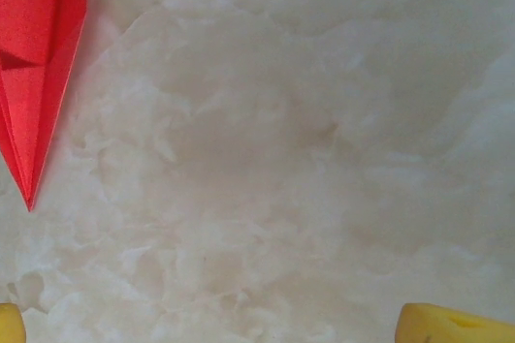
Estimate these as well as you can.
State the up/down offset of the paper plane located at (18,49) from the gripper's pointing line in the tool frame. Report lengths in meters. Round it. Answer in JSON. Use signs: + is down.
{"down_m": -0.04}
With 0.086 m more along my pointing direction, would I still be short of the paper plane located at (18,49)? Answer in JSON.
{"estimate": true}
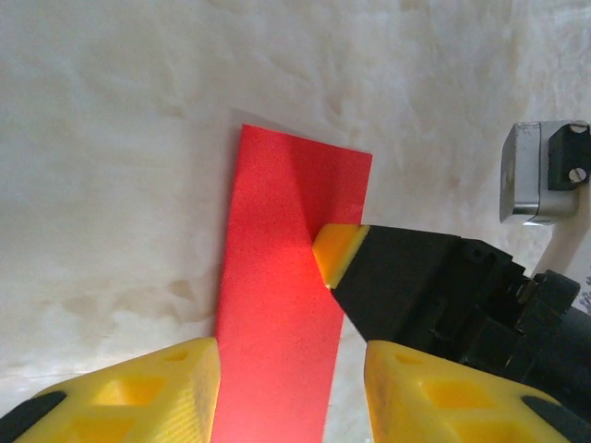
With 0.15 m more along my pointing direction, would I still be short of the sheet located at (278,323)? Answer in JSON.
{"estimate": false}
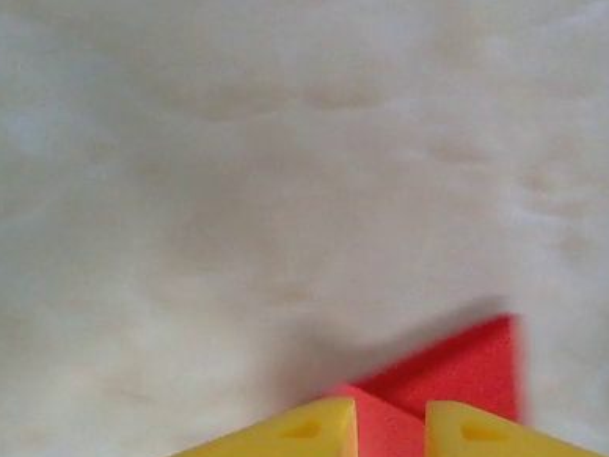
With 0.1 m more along my pointing direction, would I still be short of the paper located at (460,369)? Answer in JSON.
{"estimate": false}
